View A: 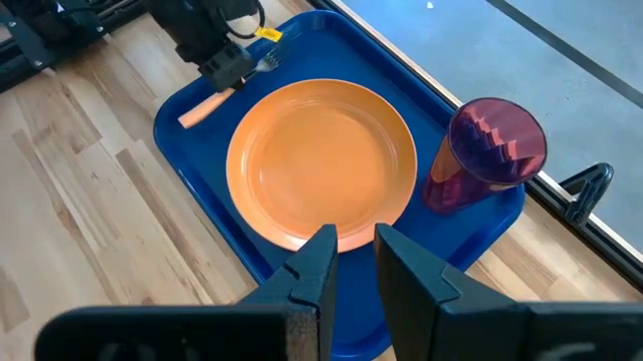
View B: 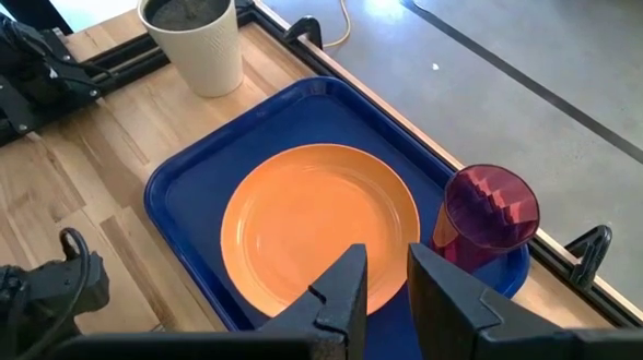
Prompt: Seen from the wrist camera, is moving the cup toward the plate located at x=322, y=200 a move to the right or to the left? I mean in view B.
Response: left

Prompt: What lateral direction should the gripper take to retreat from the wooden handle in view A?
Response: right

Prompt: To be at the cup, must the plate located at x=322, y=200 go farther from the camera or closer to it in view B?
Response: closer

